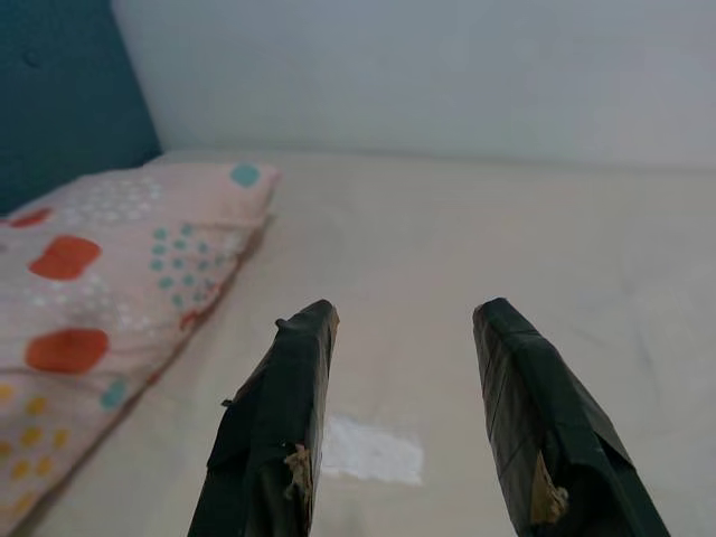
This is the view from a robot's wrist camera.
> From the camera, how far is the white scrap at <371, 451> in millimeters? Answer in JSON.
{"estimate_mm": 408}
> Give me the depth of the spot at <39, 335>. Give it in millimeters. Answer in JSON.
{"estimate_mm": 389}
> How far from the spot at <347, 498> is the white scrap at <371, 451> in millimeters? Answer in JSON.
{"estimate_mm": 46}
